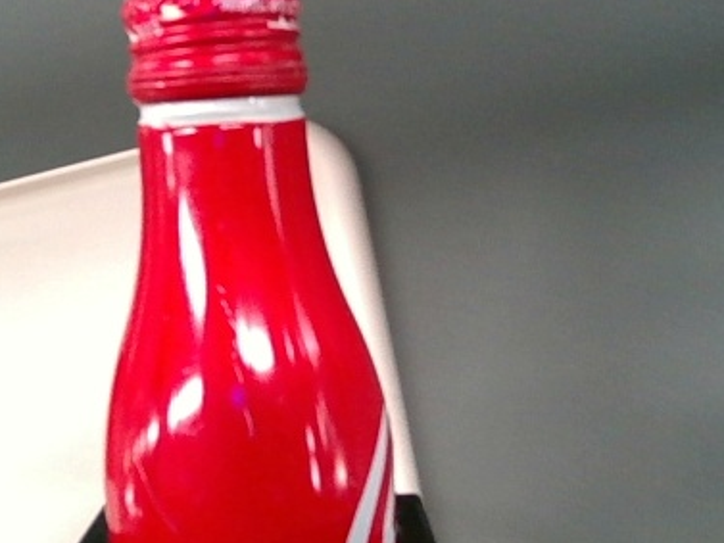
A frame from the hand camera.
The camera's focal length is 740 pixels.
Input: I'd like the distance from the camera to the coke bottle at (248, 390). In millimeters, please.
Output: The coke bottle at (248, 390) sits about 102 millimetres away.
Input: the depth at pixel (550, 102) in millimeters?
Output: That's 328 millimetres.
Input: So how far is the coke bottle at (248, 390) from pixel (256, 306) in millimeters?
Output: 12 millimetres or so.
